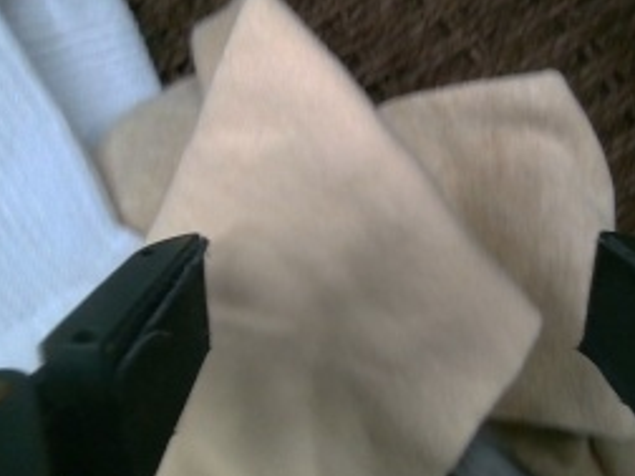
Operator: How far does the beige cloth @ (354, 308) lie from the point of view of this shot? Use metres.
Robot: 0.108 metres
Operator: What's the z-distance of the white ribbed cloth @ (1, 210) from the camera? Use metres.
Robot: 0.125 metres
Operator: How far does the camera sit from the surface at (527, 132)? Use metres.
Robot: 0.127 metres
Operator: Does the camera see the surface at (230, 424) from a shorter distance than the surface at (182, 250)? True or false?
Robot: False
